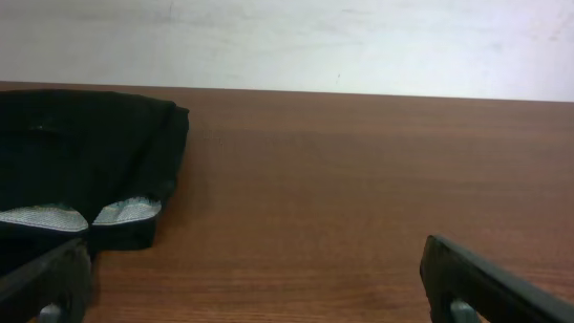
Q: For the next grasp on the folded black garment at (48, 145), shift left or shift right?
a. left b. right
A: a
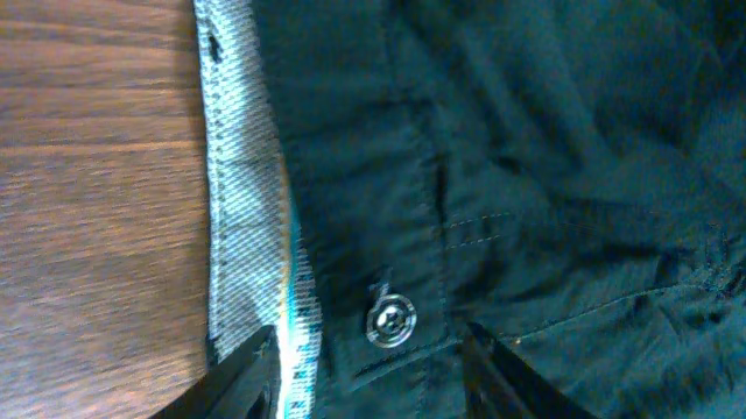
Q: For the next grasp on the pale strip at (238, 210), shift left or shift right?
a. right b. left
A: b
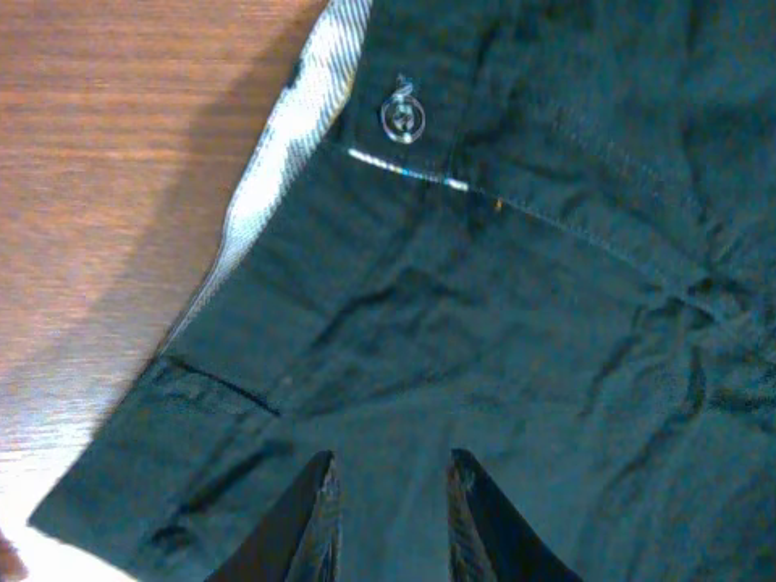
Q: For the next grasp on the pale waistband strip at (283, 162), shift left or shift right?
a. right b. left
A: b
